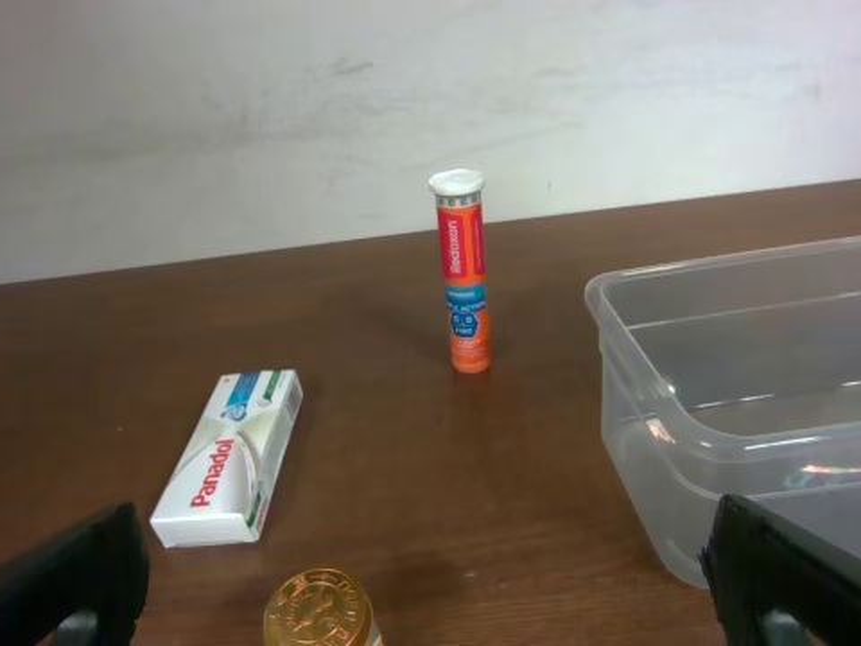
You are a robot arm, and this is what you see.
Operator: Would you say the end effector should go up or down, in its camera view, to point directly at the gold-lidded jar?
A: up
B: down
Robot: B: down
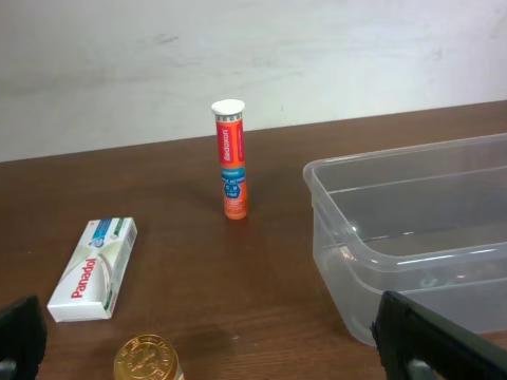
Operator: Would you say the end effector should go up or down, in its camera view, to point directly at the gold-lidded jar?
A: up
B: down
Robot: B: down
